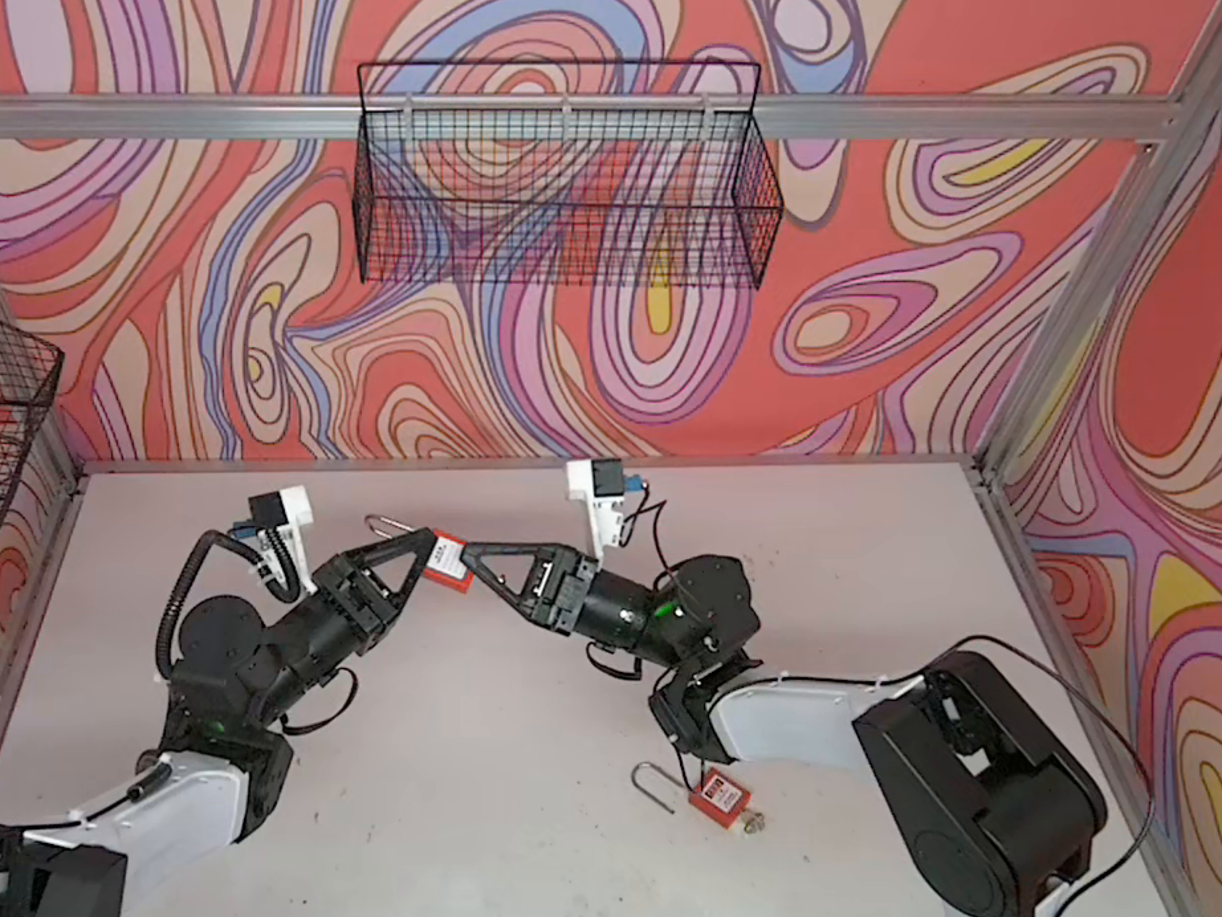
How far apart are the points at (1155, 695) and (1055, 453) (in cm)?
32.1
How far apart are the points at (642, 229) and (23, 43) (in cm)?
62.4
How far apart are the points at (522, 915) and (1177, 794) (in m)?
0.66
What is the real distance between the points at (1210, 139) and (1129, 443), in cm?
29.7
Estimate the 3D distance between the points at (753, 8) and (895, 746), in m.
0.70
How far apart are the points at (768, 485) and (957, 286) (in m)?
0.32
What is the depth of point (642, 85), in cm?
93.9
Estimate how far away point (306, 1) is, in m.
0.88
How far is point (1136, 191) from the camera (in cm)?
99.6
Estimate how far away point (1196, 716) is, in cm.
92.7
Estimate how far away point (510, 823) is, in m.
0.93
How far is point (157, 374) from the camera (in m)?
1.17
